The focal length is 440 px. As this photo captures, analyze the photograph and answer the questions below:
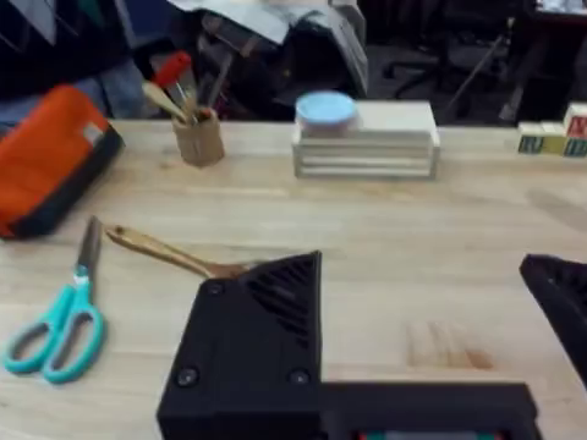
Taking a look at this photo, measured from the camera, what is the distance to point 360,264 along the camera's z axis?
1.525ft

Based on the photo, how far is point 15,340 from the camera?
1.351 feet

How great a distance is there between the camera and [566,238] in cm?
47.4

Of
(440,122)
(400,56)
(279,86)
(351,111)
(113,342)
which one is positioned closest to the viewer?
(113,342)

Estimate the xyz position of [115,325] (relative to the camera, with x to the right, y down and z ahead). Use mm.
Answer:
(-165, 99, 427)

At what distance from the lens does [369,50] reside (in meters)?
3.216

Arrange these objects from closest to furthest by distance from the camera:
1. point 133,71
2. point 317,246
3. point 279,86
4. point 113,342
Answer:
1. point 113,342
2. point 317,246
3. point 133,71
4. point 279,86

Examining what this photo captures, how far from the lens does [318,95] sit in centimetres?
60.9

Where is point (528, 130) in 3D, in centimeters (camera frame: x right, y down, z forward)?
(32.6, -12.4, 59.7)

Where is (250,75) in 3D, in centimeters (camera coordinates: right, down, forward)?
(-11.2, -38.0, 118.4)

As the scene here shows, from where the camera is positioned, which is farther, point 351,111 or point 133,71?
point 133,71

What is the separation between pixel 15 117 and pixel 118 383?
1.903ft

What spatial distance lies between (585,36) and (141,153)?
155.6 centimetres

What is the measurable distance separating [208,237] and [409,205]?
240 millimetres

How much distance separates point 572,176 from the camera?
1.835ft

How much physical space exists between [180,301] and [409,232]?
0.256 meters

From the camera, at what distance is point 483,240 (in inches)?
18.97

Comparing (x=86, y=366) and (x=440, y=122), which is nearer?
(x=86, y=366)

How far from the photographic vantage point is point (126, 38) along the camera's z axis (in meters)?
0.967

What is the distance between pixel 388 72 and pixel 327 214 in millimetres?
2602

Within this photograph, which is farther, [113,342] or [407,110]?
[407,110]

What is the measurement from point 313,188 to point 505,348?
292 mm

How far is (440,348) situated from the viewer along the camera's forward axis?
384 millimetres
